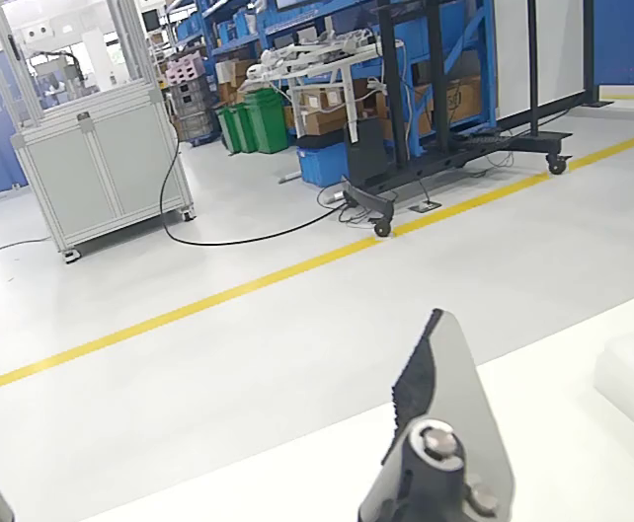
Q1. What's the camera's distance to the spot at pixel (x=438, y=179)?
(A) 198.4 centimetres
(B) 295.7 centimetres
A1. (B)

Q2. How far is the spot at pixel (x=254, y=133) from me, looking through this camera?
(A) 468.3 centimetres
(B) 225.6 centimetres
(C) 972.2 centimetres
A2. (A)

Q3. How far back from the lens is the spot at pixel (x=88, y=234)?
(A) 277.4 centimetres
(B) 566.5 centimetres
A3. (A)

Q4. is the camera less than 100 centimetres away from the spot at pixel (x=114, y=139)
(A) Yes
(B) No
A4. (B)

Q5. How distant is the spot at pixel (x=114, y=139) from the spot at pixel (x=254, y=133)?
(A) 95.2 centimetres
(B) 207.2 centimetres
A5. (B)

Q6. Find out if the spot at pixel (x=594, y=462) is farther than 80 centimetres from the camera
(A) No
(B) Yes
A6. (A)

